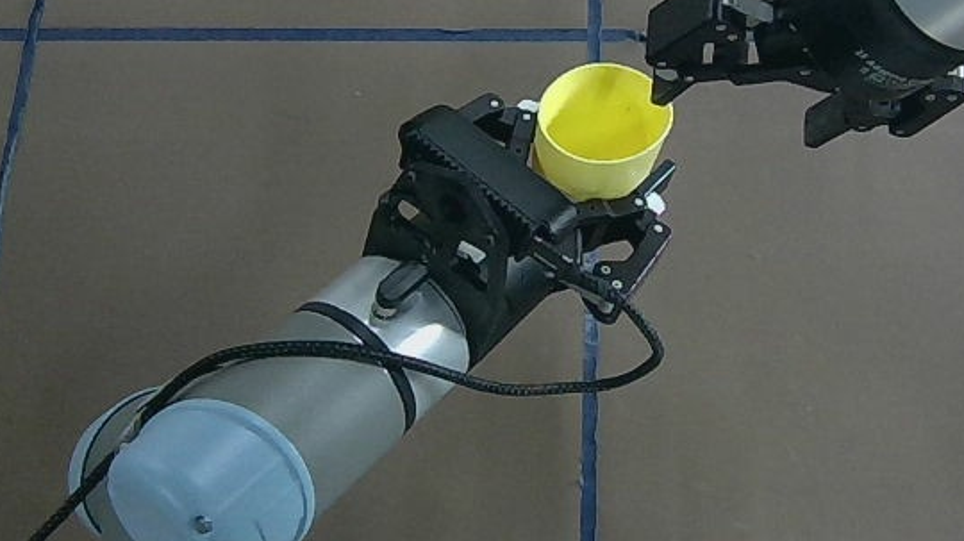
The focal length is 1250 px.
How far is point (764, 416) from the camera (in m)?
0.799
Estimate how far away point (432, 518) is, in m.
0.778
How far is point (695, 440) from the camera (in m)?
0.796
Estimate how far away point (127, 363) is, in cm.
81.4
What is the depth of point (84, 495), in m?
0.597
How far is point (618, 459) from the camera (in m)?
0.792
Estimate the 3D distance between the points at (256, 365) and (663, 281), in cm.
35.9
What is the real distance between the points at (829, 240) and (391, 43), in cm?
33.9
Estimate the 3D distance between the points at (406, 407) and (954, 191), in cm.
45.5
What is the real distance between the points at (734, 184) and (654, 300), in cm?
10.1
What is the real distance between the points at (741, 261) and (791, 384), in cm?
8.8
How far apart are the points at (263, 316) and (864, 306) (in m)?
0.397
